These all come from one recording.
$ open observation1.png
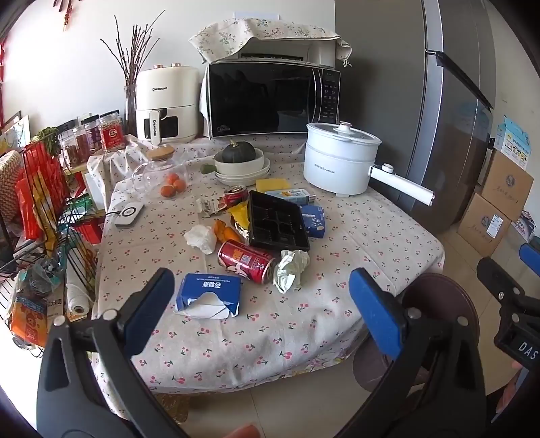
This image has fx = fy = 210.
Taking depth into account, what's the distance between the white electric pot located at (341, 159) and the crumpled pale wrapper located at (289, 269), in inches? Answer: Straight line: 14.0 inches.
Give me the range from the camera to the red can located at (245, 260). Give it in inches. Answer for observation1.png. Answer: The camera is 12.3 inches from the red can located at (245, 260).
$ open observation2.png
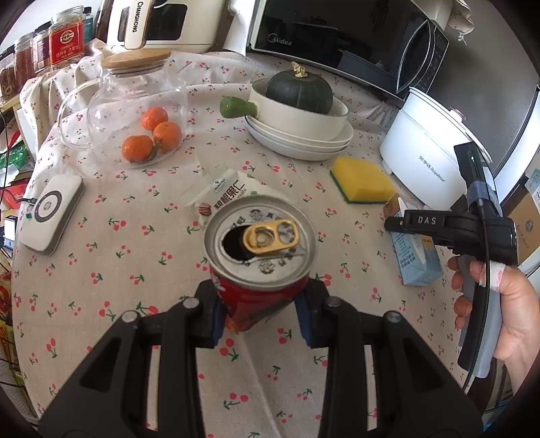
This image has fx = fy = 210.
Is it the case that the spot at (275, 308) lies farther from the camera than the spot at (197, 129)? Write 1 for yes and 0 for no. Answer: 0
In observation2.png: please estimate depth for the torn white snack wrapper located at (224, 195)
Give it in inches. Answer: I'd say 7.6 inches.
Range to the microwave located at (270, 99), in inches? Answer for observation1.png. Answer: It's roughly 23.2 inches from the lens.
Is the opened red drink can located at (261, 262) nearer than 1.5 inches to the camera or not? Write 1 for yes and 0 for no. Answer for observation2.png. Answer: 0
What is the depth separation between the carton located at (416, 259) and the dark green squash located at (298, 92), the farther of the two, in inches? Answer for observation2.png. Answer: 2.5 inches.
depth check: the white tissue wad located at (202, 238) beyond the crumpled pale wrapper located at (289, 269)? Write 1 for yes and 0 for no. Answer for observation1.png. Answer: 1
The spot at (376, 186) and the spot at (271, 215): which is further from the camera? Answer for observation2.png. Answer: The spot at (376, 186), it's more distant.
